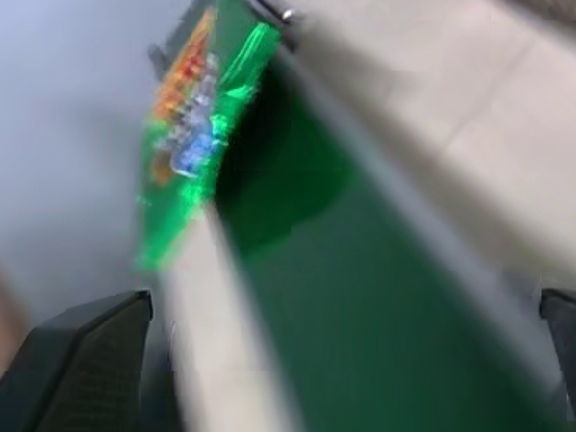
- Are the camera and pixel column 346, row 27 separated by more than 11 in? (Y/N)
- Y
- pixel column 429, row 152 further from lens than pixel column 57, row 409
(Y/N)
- Y
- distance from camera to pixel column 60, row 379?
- The distance between the camera and pixel column 60, row 379 comes out to 2.7 in.
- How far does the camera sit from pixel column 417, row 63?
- Pixel column 417, row 63 sits 15.3 in from the camera.
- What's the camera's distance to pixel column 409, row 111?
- The distance between the camera and pixel column 409, row 111 comes out to 14.6 in.
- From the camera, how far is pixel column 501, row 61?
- Along the camera's viewing axis, pixel column 501, row 61 is 13.0 in out.
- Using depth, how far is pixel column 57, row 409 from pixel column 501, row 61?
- Straight-line distance, pixel column 57, row 409 to pixel column 501, row 61: 12.5 in.
